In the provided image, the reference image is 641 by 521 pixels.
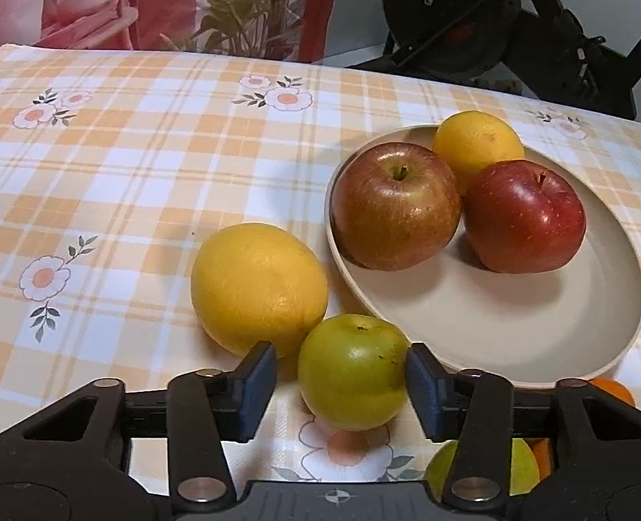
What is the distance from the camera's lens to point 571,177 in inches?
11.42

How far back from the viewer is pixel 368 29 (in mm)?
1485

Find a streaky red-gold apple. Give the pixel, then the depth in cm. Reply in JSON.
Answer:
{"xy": [396, 206], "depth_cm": 20.7}

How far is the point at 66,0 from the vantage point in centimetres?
46.8

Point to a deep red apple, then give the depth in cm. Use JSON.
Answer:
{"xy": [524, 217], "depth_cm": 21.2}

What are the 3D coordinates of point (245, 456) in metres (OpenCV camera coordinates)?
(-0.032, 0.081, 0.179)

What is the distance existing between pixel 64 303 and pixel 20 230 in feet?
0.229

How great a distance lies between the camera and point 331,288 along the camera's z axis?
0.242m

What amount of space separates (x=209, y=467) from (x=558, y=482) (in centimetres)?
5.4

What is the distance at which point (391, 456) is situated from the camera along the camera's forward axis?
0.609ft

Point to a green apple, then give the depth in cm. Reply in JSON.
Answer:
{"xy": [353, 371], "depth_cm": 16.2}

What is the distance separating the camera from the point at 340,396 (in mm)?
163

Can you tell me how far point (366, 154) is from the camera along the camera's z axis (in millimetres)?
227

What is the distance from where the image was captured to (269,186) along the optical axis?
0.287 meters

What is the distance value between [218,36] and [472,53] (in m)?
0.795

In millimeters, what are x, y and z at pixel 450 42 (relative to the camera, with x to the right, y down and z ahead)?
(382, -643, 1229)

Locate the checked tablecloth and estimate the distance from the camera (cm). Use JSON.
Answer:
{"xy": [99, 194], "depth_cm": 26.8}

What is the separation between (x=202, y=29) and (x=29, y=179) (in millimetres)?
550

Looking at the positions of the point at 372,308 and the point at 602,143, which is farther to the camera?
the point at 602,143

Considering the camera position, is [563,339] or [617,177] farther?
[617,177]

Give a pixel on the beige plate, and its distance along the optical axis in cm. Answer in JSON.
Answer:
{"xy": [564, 344], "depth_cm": 22.4}

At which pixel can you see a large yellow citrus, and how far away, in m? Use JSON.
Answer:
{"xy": [258, 289], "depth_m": 0.177}

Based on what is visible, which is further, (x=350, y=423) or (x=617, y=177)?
(x=617, y=177)
